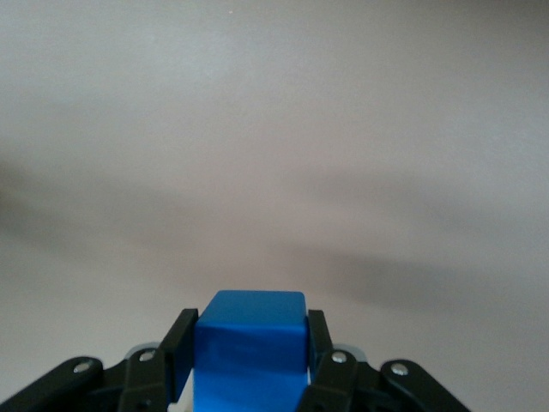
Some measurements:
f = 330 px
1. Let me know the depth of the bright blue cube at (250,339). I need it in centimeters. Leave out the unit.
13.7
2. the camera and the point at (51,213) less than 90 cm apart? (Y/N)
Y
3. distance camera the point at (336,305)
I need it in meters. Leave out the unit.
0.385
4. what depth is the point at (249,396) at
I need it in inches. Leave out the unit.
5.4
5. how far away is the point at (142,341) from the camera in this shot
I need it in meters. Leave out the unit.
0.429
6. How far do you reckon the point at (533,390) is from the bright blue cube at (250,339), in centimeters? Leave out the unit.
43.0
